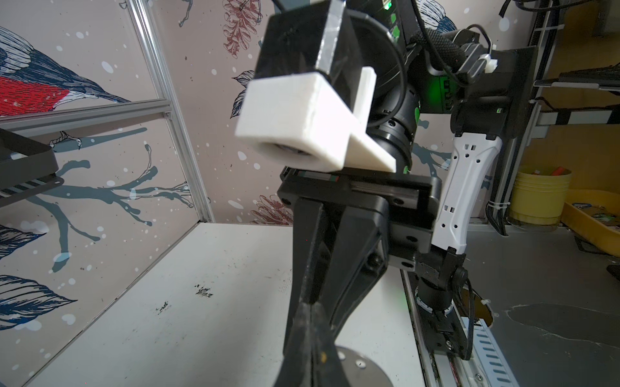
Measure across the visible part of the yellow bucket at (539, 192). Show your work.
True span ≈ 15.2 cm
Edges: (532, 223), (545, 167)
Apparent span = √((545 − 532)² + (223 − 167)²) = 57 px
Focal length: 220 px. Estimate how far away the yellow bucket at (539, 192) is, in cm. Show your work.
Depth = focal length × true span / apparent span = 220 × 15.2 / 57 = 58.7 cm
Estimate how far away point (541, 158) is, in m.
0.61
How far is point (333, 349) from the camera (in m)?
0.07
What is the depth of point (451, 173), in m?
0.38
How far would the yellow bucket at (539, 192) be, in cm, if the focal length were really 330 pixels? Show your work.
Depth = focal length × true span / apparent span = 330 × 15.2 / 57 = 88.0 cm
